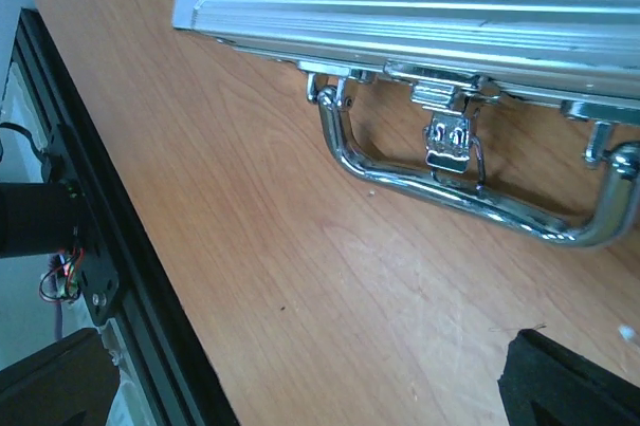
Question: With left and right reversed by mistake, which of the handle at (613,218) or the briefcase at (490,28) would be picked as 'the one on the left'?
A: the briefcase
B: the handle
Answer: B

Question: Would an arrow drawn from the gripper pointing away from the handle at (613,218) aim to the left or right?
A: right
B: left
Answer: B

